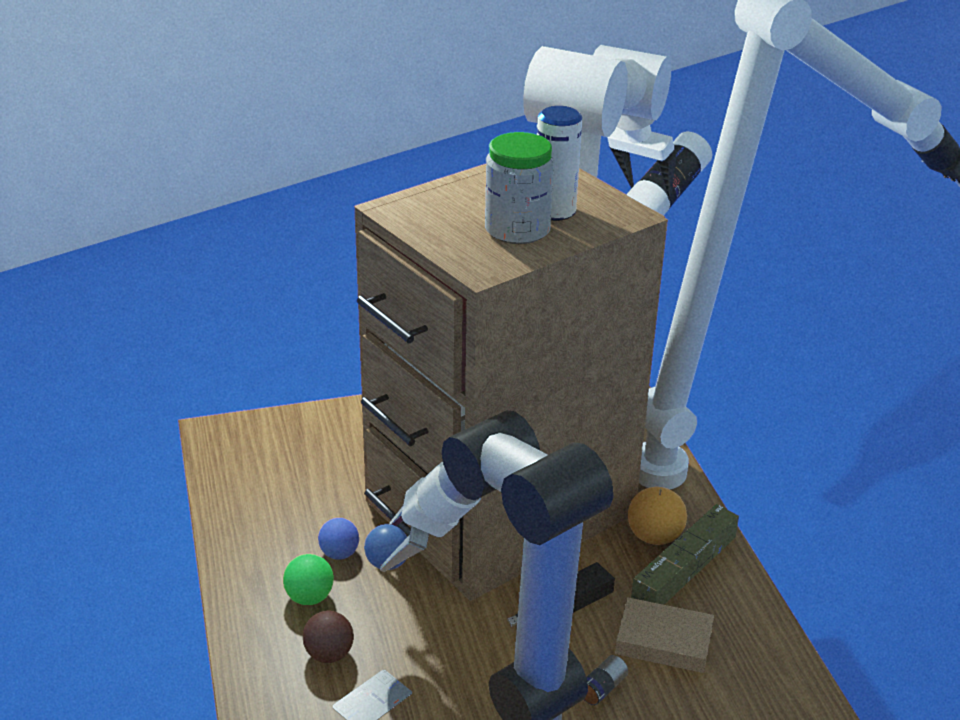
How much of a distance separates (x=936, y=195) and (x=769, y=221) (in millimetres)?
596

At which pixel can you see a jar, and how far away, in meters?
(519, 187), 1.560 meters

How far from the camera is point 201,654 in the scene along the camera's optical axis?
8.482 feet

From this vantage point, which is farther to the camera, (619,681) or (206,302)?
(206,302)

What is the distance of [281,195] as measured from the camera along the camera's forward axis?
4.155 m

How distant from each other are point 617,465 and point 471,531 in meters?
0.254

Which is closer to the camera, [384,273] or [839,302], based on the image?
[384,273]

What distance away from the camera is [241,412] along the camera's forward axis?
2.127m

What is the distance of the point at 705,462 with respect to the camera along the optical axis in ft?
10.180

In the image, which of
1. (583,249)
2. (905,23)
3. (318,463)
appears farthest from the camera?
(905,23)

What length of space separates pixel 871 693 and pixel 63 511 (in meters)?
1.723

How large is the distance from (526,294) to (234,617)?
592mm

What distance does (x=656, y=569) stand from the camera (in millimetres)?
1786

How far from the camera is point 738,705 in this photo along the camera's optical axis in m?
1.651

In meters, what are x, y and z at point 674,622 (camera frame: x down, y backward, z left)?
(0.339, -1.729, -0.251)

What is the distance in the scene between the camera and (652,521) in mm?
1844

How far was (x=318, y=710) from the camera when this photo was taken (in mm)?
1632

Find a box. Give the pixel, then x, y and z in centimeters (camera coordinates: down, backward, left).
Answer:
(664, 635), at (35.2, -170.9, -23.6)

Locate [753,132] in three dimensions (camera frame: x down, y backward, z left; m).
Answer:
(-0.291, -1.713, -0.350)
